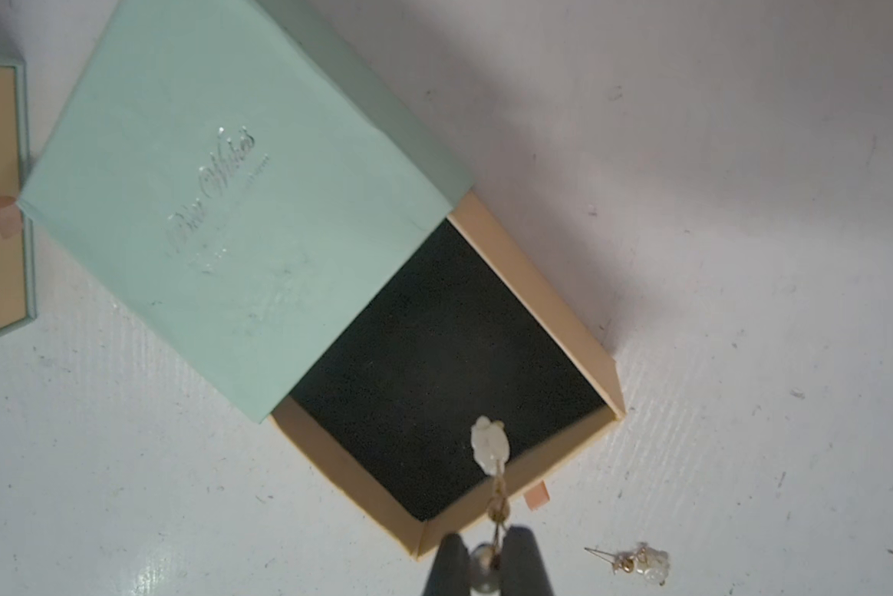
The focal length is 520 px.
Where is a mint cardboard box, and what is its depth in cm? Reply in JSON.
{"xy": [240, 181], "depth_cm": 13.4}
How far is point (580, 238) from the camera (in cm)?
16.2
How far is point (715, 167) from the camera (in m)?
0.152
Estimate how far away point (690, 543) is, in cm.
18.9
